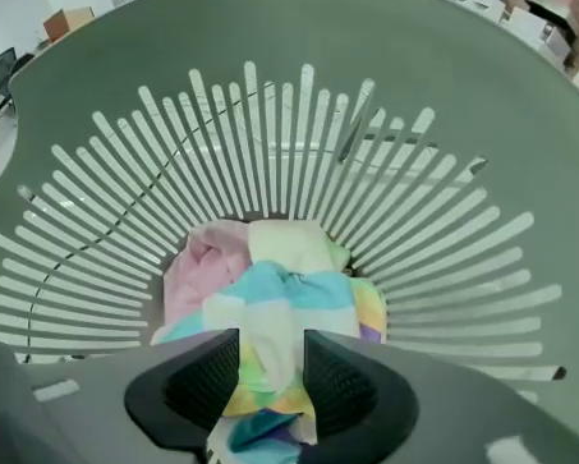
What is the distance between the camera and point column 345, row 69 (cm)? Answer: 9.2 cm.
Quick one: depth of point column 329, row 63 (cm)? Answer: 9.3 cm.
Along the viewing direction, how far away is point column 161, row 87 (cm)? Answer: 10.1 cm.
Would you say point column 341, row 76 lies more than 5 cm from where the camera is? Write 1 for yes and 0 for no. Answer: 1
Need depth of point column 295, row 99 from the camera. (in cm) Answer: 11.5 cm.
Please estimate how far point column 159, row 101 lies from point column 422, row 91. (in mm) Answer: 170 mm.
